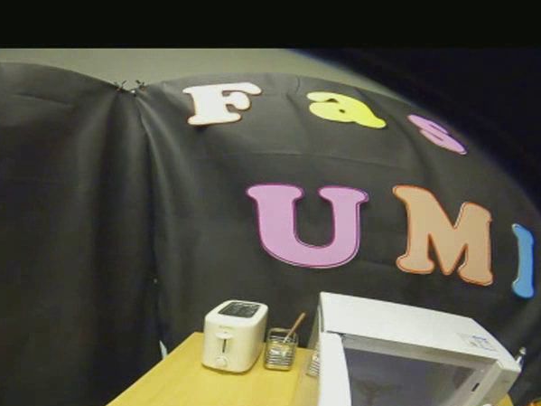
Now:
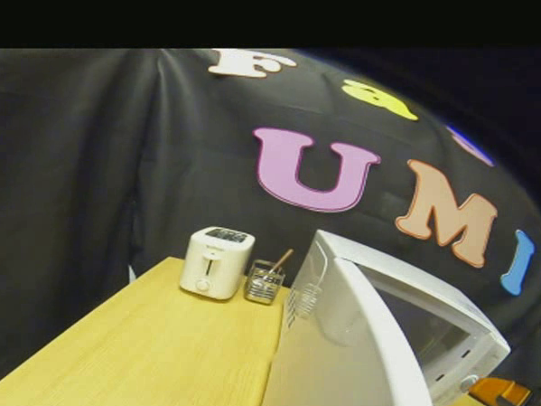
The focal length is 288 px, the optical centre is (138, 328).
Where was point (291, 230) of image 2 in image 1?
[302, 291]
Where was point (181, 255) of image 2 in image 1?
[202, 333]
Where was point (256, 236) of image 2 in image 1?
[268, 304]
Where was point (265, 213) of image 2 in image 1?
[275, 278]
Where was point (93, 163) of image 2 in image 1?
[111, 253]
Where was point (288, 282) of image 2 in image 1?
[304, 345]
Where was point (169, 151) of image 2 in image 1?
[179, 230]
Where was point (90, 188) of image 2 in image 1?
[112, 276]
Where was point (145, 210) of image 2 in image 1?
[166, 288]
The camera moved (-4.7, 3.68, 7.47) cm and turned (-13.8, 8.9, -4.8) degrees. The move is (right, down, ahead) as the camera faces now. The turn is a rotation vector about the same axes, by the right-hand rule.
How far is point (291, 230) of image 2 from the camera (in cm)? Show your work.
Same point in image 1: (302, 291)
Lens distortion: too large to triangulate
Depth by eye ≈ 64.3 cm
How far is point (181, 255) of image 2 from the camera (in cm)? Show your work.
Same point in image 1: (202, 333)
Lens distortion: too large to triangulate
Depth by eye ≈ 81.9 cm
